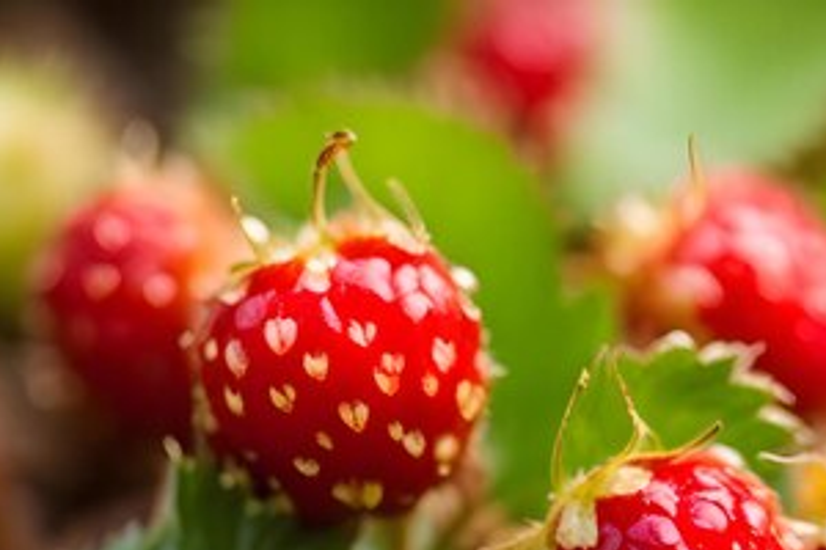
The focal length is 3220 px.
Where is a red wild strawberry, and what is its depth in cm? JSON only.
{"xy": [345, 367], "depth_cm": 13.1}
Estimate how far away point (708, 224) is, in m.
0.15
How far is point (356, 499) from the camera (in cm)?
13.5
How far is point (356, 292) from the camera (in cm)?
13.1
